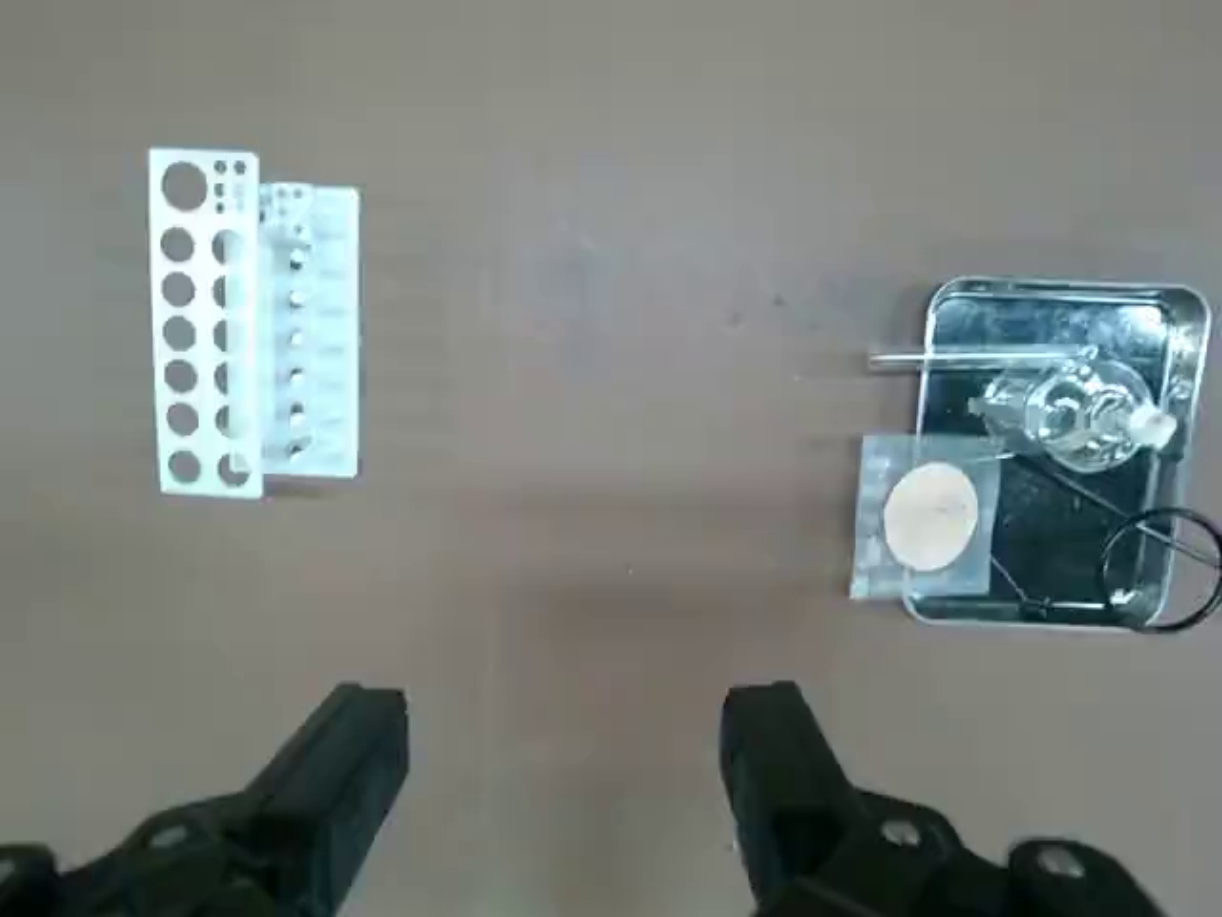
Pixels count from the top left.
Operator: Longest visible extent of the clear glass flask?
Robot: 5.0 in
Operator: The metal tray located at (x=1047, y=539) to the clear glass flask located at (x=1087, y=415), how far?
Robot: 4.3 in
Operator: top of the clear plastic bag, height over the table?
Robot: 1.4 in
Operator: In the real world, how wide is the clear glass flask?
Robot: 3.3 in
